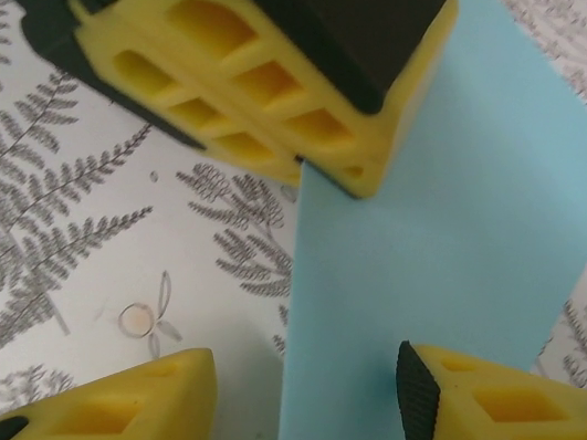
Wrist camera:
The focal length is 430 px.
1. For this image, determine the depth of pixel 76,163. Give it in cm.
approximately 12.4 cm
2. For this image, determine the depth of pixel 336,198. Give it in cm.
approximately 10.5 cm
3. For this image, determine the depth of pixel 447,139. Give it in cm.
approximately 13.4 cm
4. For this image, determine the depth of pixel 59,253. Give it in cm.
approximately 11.4 cm
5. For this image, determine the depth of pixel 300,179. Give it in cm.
approximately 9.6 cm
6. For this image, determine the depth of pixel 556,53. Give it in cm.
approximately 17.1 cm
